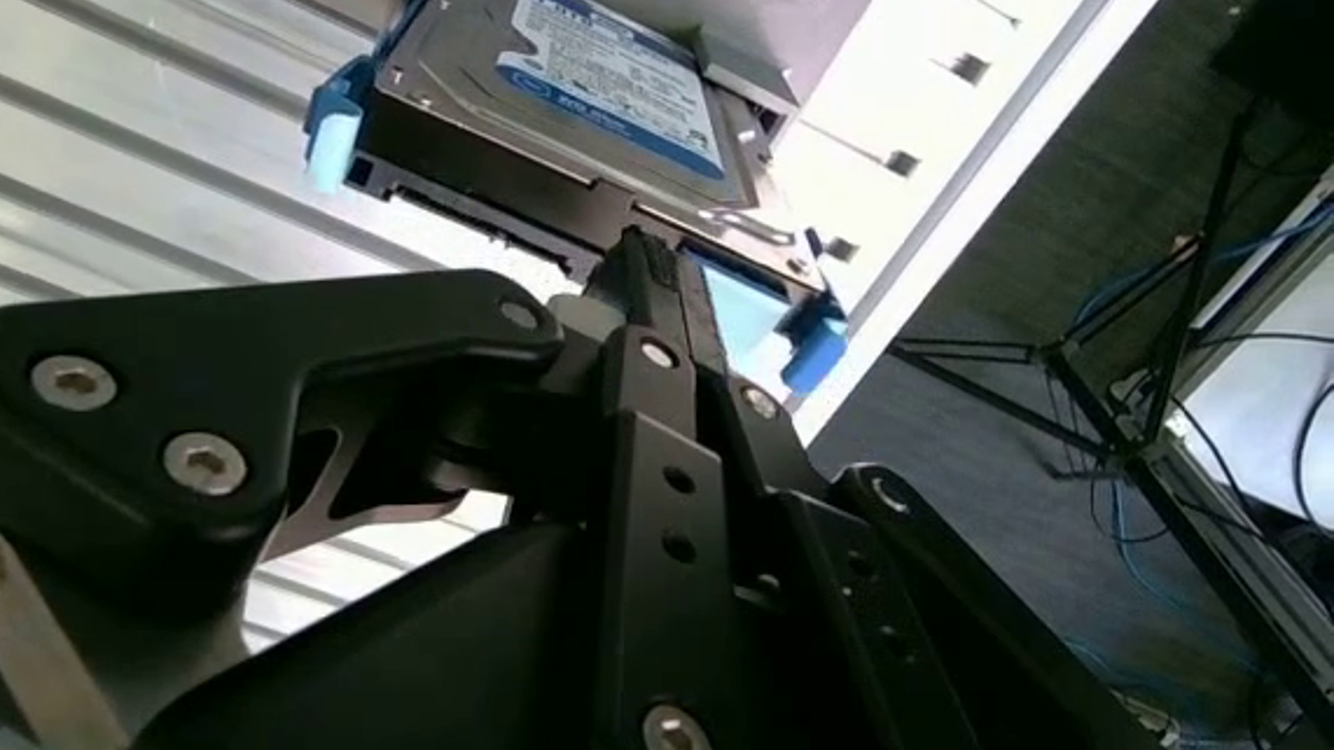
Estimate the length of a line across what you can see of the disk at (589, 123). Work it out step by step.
Real size ≈ 9.6 cm
Edges: (394, 50), (777, 193)
Size in pixels = √((777 − 394)² + (193 − 50)²) = 409 px
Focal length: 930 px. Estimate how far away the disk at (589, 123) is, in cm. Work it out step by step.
Depth = focal length × real size ÷ size in pixels = 930 × 9.6 ÷ 409 = 21.8 cm
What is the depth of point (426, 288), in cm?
10.9
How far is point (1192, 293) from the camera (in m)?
1.07
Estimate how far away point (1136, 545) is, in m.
1.56
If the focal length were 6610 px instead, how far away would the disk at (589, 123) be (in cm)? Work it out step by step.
Depth = focal length × real size ÷ size in pixels = 6610 × 9.6 ÷ 409 = 155.1 cm
